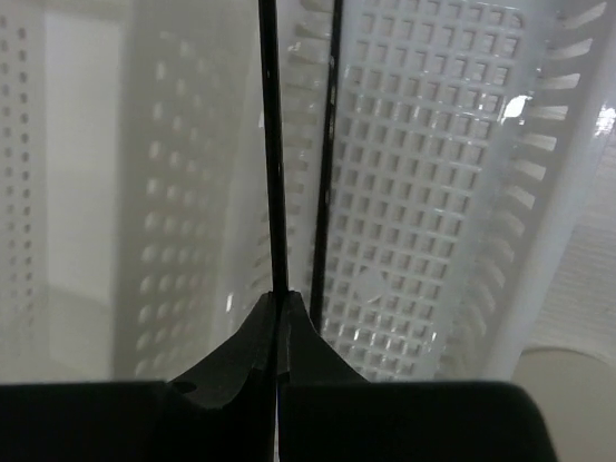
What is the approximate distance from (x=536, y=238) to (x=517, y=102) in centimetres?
5.3

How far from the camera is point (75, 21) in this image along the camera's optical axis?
0.638ft

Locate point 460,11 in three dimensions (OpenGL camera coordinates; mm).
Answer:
(53, 76, -156)

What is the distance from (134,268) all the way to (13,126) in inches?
5.36

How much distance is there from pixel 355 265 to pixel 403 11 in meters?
0.10

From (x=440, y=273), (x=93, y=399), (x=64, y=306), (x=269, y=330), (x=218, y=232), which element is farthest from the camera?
(x=64, y=306)

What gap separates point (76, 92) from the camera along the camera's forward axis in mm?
204

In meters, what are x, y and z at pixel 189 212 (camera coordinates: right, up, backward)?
(-0.035, 0.006, -0.132)

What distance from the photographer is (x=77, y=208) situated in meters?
0.22

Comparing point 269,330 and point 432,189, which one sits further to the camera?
point 432,189

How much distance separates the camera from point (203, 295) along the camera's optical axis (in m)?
0.16

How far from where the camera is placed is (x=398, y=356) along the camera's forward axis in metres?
0.20

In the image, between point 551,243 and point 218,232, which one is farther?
point 218,232

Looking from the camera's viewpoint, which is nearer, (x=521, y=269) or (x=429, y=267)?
(x=521, y=269)

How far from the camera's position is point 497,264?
162 millimetres

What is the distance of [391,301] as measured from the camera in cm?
19.0

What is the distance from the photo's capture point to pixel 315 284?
19.5 centimetres

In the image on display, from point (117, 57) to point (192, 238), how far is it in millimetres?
109

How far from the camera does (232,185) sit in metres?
0.15

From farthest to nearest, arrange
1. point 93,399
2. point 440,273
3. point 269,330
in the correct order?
point 440,273 > point 269,330 > point 93,399

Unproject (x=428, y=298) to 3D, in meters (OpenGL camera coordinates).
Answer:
(0.051, -0.029, -0.185)

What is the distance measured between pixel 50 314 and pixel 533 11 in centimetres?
26.9

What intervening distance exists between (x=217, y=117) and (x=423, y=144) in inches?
3.18
